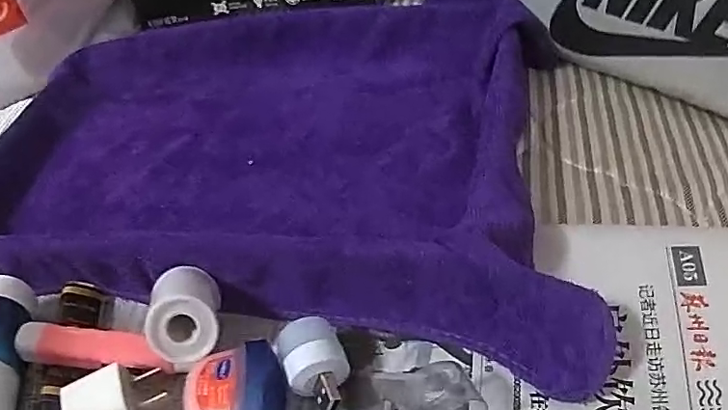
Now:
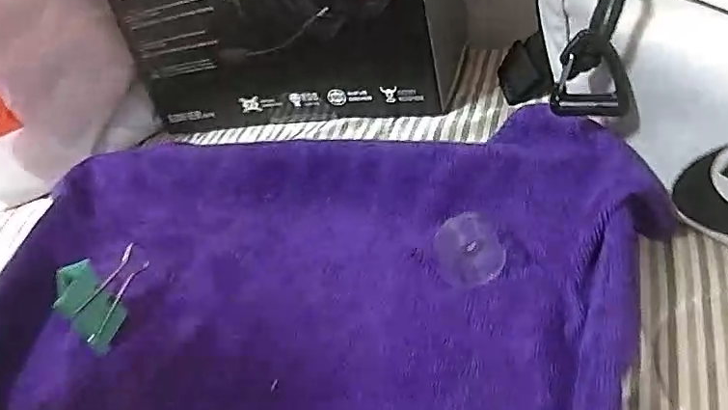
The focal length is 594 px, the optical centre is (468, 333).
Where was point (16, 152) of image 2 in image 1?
[16, 49]
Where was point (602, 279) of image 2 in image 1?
[497, 73]
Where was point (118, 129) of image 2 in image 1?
[102, 34]
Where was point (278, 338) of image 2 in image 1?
[253, 136]
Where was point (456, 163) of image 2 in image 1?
[391, 17]
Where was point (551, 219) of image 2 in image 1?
[460, 49]
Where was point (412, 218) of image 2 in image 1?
[357, 55]
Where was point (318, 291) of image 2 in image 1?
[284, 108]
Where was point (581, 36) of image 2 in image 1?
out of view
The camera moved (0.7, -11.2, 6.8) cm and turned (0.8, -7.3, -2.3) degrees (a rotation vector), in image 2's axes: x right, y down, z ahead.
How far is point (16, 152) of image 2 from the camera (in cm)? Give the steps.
In image 1: (16, 49)
Lens distortion: too large to triangulate
Estimated depth ≈ 31.6 cm
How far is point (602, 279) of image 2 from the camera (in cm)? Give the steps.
In image 1: (497, 73)
Lens distortion: too large to triangulate
Estimated depth ≈ 21.7 cm
